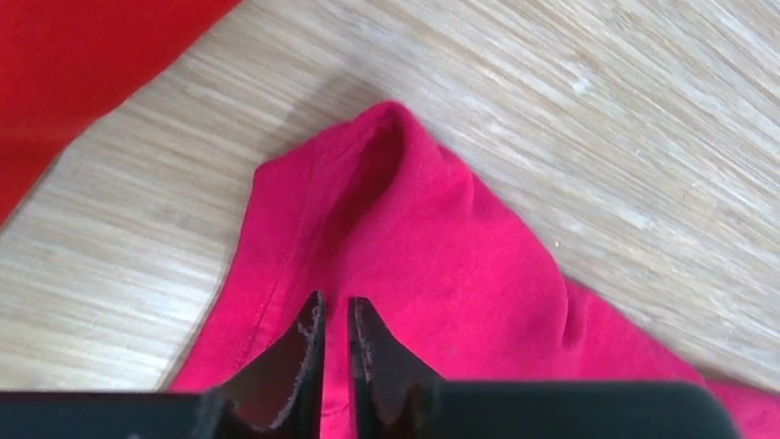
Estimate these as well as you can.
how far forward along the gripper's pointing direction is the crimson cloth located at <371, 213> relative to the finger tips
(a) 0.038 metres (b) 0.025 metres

b

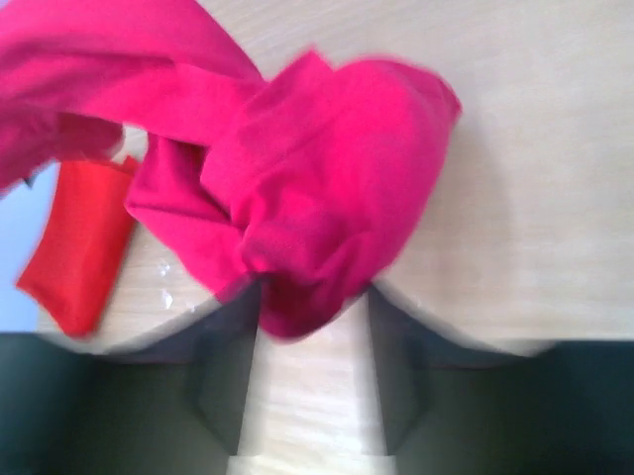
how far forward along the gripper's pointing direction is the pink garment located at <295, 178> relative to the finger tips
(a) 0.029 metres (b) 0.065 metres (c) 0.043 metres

c

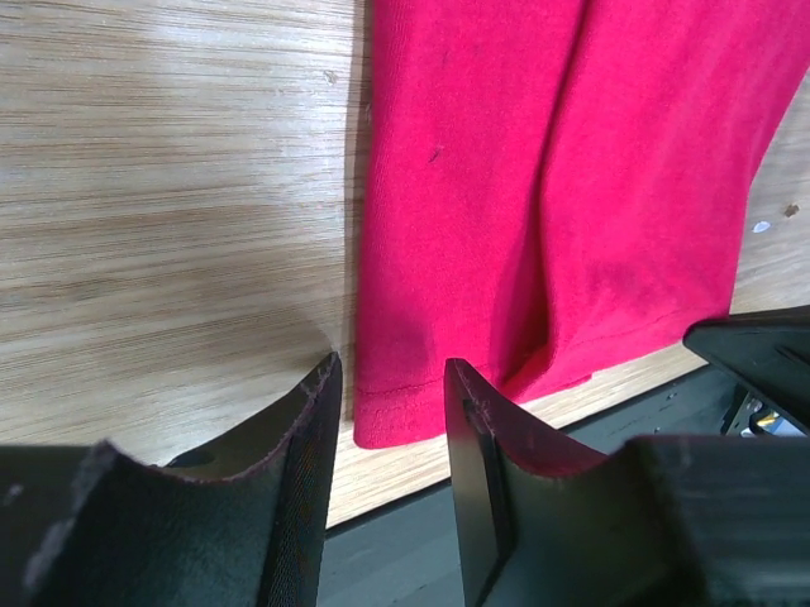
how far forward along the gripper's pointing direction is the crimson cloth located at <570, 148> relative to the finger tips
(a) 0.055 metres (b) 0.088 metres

a

